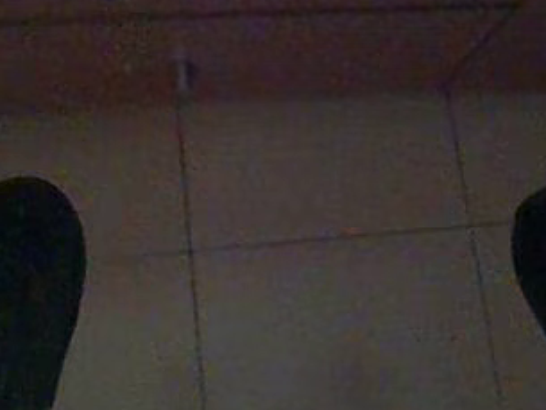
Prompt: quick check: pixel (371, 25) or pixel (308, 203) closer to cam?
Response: Comparing pixel (371, 25) and pixel (308, 203), the smaller distance from the camera belongs to pixel (371, 25).

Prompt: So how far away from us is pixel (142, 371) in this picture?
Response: Pixel (142, 371) appears at a camera distance of 0.694 metres.

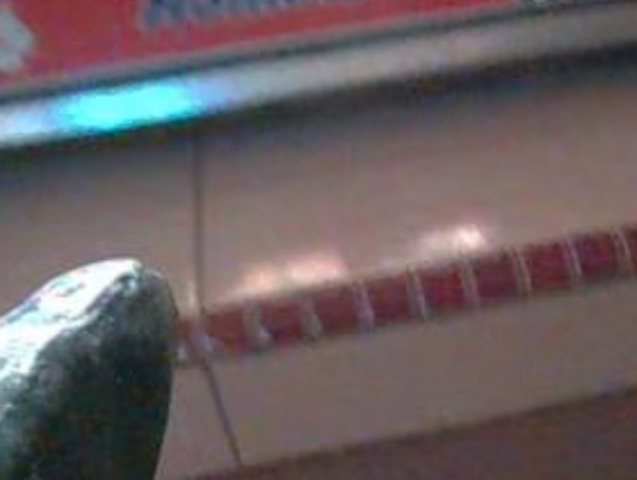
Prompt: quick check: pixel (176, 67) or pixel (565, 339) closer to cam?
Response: Comparing pixel (176, 67) and pixel (565, 339), the smaller distance from the camera belongs to pixel (565, 339).

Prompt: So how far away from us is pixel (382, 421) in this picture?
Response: Pixel (382, 421) appears at a camera distance of 0.355 metres.

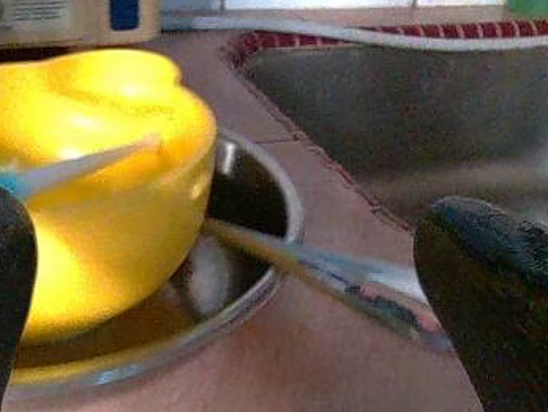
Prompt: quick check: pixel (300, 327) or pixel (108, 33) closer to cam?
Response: Comparing pixel (300, 327) and pixel (108, 33), the smaller distance from the camera belongs to pixel (300, 327).

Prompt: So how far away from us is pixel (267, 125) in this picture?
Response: Pixel (267, 125) appears at a camera distance of 0.339 metres.

